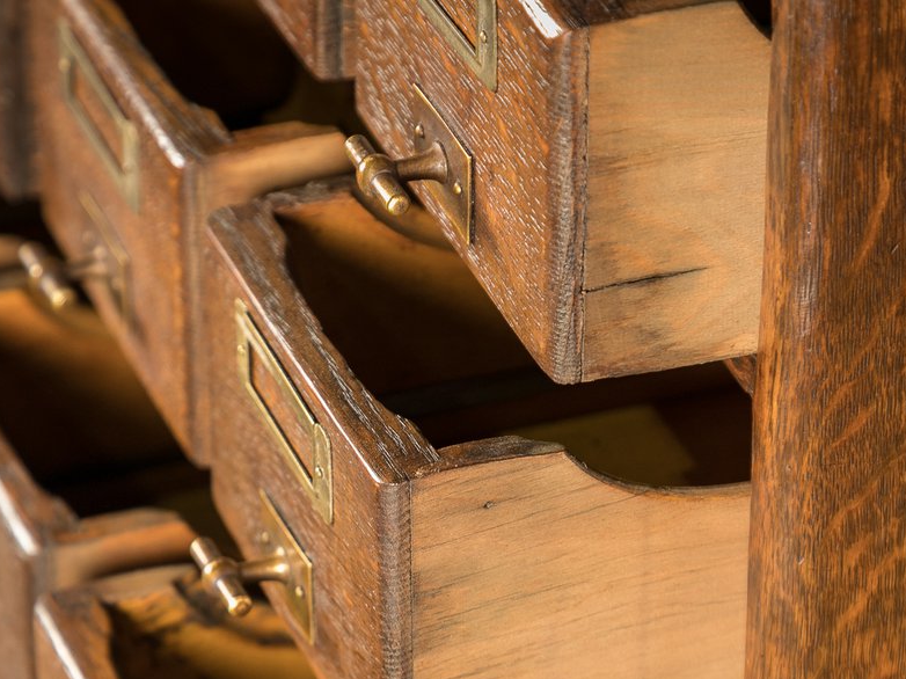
Prompt: From the camera, how far is the brass drawer pull at (x=421, y=166)?
A: 0.487 meters B: 1.029 meters
Response: B

Prompt: Looking at the brass drawer pull at (x=421, y=166), how wide is it?
A: 0.162 meters B: 0.059 meters C: 0.098 meters D: 0.036 meters
Response: D

Prompt: Give the depth of the wooden drawer at (x=470, y=509) relative to the camera.
A: 1.723 meters B: 0.998 meters
Response: B

